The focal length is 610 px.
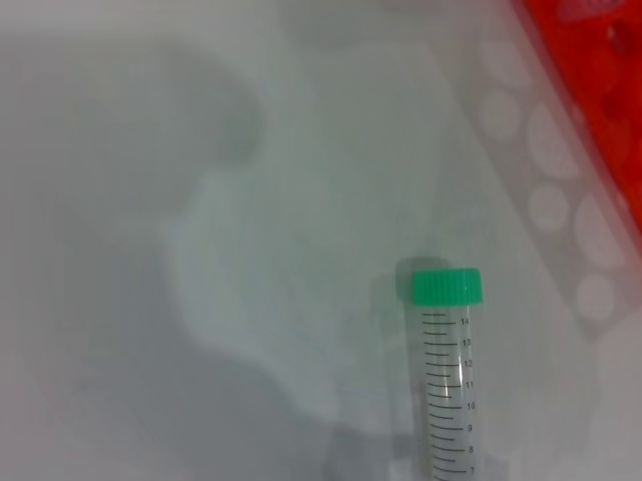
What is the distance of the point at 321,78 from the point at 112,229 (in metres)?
0.071

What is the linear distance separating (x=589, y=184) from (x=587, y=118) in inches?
0.84

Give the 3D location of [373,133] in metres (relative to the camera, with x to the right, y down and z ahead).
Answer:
(0.017, -0.032, 0.179)

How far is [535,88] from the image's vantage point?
0.196 meters

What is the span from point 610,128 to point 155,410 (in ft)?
0.522

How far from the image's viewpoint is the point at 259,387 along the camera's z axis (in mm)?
164

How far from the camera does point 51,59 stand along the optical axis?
153 mm

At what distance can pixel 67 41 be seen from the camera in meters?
0.154

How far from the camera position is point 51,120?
152mm

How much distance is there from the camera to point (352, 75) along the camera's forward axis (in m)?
0.177

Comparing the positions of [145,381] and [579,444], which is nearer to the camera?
[145,381]

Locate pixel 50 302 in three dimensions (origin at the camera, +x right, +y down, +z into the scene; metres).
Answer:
(-0.064, 0.014, 0.150)

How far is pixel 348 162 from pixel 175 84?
0.052 meters

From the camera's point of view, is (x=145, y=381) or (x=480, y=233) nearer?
(x=145, y=381)

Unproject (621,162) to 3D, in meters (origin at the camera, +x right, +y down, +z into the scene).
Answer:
(0.097, -0.025, 0.195)

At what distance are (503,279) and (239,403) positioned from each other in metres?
0.089

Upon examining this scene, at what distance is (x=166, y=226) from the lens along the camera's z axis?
0.522ft

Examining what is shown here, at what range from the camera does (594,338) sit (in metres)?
0.200

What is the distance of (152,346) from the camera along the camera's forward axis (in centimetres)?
15.6

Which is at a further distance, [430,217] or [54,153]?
[430,217]

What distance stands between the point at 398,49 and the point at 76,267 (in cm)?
10.9
